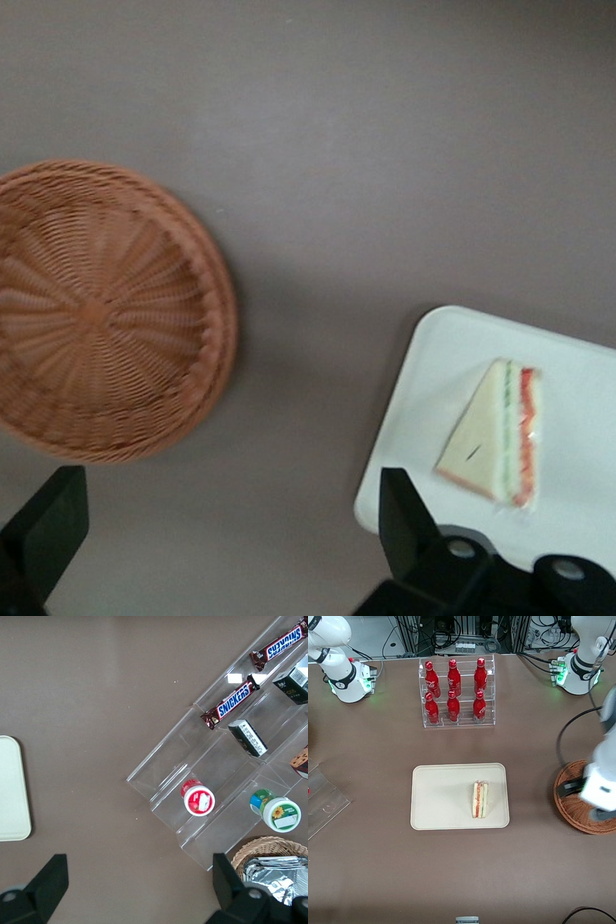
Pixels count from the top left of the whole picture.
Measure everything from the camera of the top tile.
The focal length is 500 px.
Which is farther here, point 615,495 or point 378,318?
point 615,495

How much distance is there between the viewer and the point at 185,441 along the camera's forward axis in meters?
0.540

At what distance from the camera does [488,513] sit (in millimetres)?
561

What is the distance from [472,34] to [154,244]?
35.2cm

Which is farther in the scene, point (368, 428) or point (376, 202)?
point (368, 428)

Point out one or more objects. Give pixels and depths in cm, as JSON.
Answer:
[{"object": "brown worktop", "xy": [374, 154], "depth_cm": 48.3}]

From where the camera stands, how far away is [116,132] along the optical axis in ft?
1.553

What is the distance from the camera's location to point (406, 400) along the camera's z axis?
1.744 ft

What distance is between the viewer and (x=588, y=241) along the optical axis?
1.653 ft

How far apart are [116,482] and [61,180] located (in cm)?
33.4

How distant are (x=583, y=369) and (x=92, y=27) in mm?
590

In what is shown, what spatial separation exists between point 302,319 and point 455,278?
0.521 feet

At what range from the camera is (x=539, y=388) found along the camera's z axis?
0.532 metres

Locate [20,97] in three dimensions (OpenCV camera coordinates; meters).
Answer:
(-0.280, -0.205, 0.465)

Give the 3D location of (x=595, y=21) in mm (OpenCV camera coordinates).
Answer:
(255, -255, 464)

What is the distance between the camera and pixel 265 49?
0.462 metres

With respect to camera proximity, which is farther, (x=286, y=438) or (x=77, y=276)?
(x=286, y=438)

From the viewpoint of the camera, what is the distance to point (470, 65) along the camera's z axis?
46.9 cm
